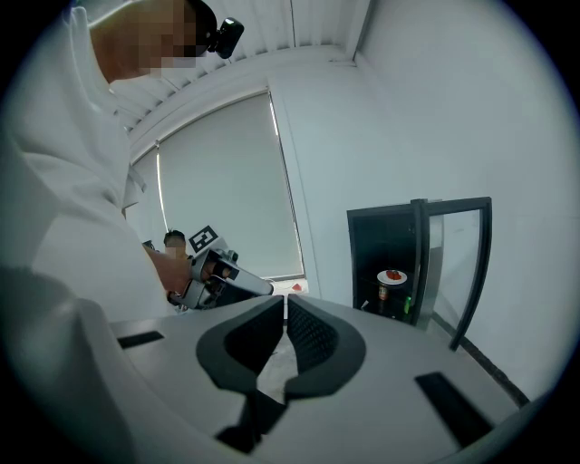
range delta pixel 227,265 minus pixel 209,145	-1.12 metres
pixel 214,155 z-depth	1.34 metres
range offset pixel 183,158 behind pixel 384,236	0.71 metres
